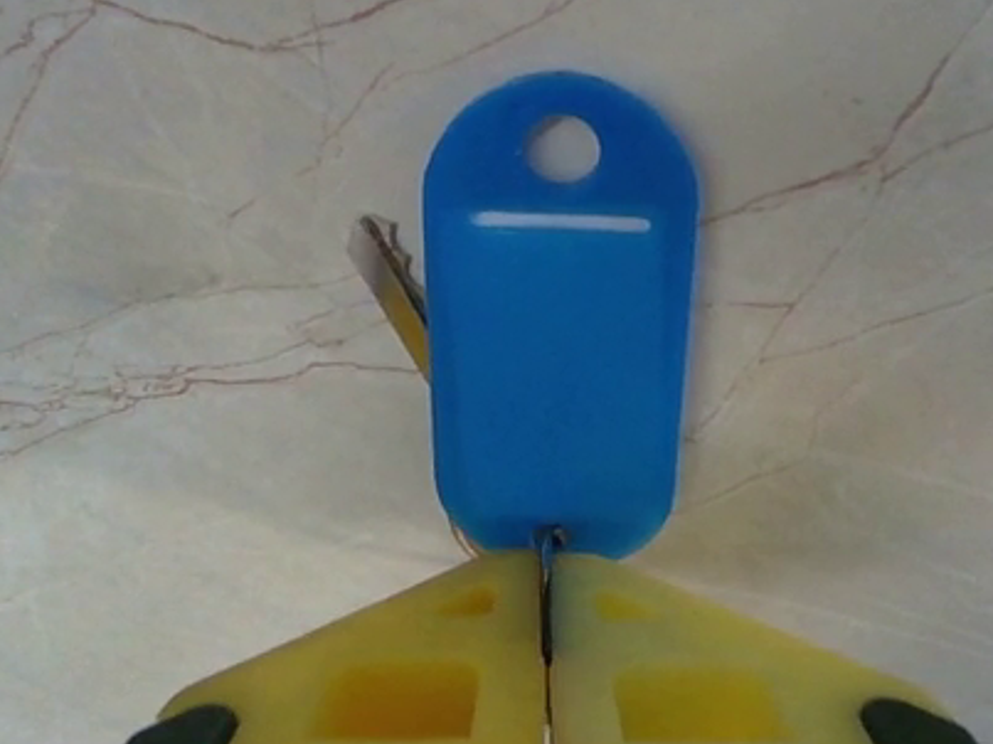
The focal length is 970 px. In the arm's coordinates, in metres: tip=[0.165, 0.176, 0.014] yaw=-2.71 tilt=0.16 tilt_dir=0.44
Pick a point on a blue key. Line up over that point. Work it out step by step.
Blue key: at (560, 333)
Going straight down, the gripper lands at: (555, 555)
Offset right in the picture ≈ 0.001 m
Offset up in the picture ≈ 0.029 m
Picture right, in the arm's axes = (cos(yaw), sin(yaw)) = (cos(-2.71), sin(-2.71)) = (-0.908, -0.418)
Picture up, in the arm's axes = (-sin(yaw), cos(yaw)) = (0.418, -0.908)
Move = offset right × picture right + offset up × picture up = 0.001 × (-0.908, -0.418) + 0.029 × (0.418, -0.908) = (0.011, -0.027) m
Target = tip + move = (0.165, 0.176) + (0.011, -0.027) = (0.176, 0.149) m
Length of the move = √(0.011² + (-0.027)²) = 0.029 m
Lined up to begin with (within 0.02 m)? 0.029 ≥ 0.02, so no
